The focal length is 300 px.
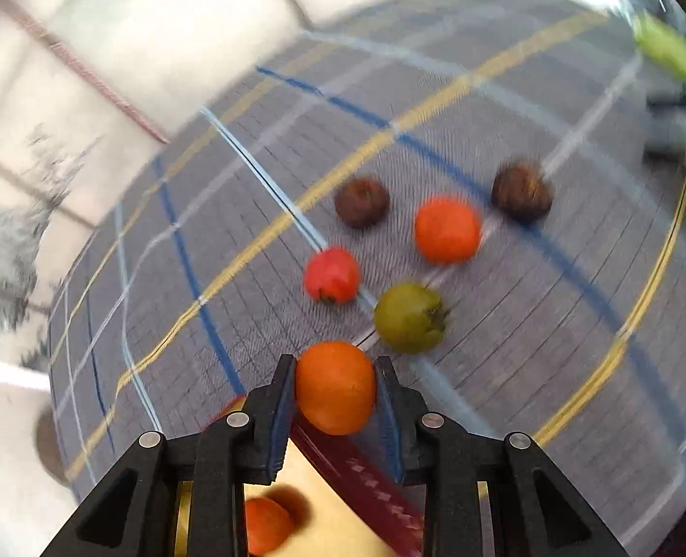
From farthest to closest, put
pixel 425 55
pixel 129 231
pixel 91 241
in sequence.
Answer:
pixel 91 241 > pixel 129 231 > pixel 425 55

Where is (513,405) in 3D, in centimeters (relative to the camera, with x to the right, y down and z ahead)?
(8.8, 6.4, 12.3)

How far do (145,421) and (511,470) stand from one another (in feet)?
0.898

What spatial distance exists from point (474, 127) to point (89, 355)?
482 millimetres

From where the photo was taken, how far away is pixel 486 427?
0.124 meters

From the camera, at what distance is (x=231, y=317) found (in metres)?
0.200

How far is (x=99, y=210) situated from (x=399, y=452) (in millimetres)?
1092

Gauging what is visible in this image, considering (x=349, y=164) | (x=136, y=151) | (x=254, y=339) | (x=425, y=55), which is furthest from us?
(x=136, y=151)

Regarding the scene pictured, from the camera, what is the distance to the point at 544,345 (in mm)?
126

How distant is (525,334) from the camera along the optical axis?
132 mm

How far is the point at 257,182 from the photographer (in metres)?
0.239

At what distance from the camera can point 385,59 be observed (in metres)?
0.249

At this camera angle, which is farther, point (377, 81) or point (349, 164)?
point (377, 81)

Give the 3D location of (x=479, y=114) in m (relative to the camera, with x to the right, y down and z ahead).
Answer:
(0.107, -0.127, 0.187)

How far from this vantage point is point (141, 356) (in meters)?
0.221

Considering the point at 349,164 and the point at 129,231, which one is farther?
the point at 129,231

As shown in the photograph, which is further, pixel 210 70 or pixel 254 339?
pixel 210 70

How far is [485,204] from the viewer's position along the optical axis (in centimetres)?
16.3

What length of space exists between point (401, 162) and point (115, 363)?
0.333m

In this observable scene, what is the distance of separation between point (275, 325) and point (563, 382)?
175mm

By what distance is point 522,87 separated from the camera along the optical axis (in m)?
0.183

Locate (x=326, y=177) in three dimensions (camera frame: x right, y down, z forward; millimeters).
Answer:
(-12, -75, 212)

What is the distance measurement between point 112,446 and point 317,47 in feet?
1.785
